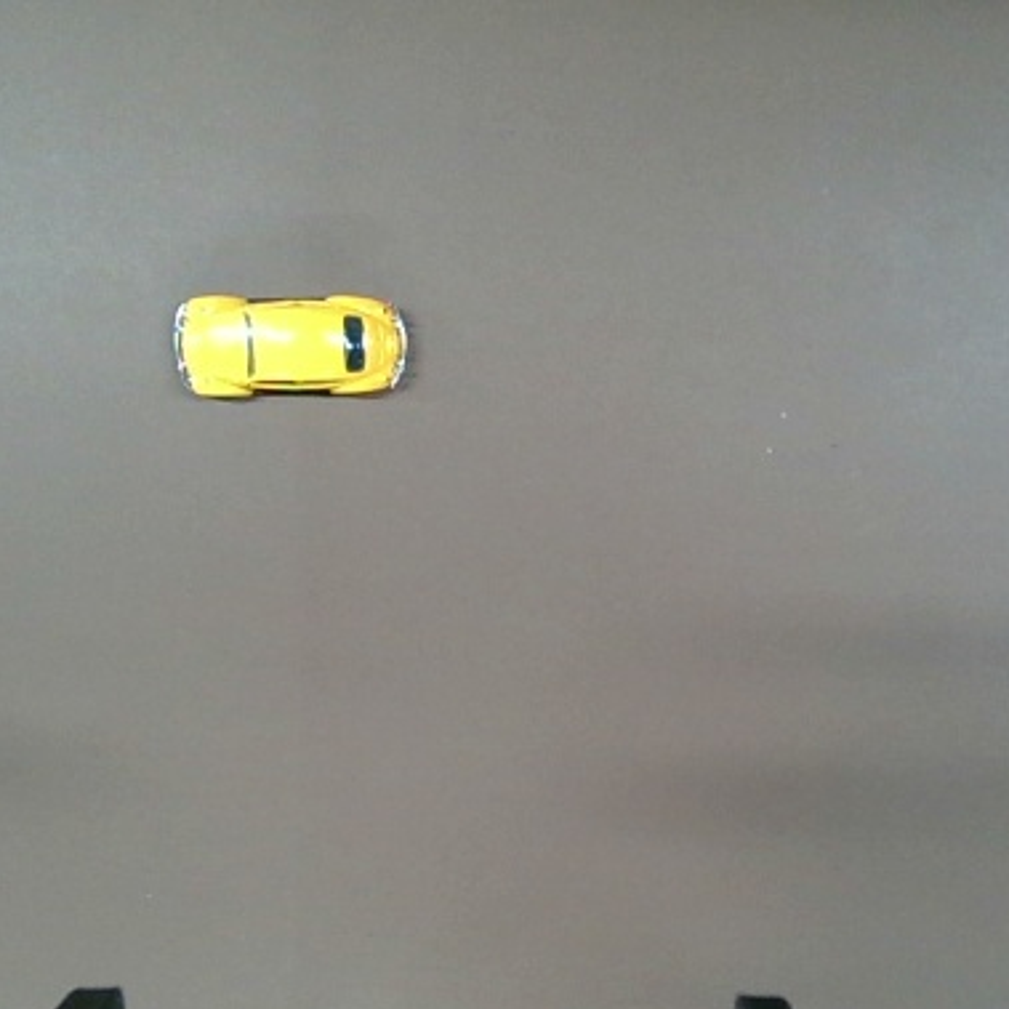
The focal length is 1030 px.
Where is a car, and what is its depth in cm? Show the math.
Location: (291, 350)
Edge pixels: (174, 347), (408, 347)
Size in pixels = 408 - 174 = 234 px
Real size ~ 11.3 cm
Depth = focal length * real size / size in pixels = 1030 * 11.3 / 234 = 49.7 cm
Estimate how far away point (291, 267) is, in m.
0.511
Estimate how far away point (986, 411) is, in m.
0.530
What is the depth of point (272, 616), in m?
0.551
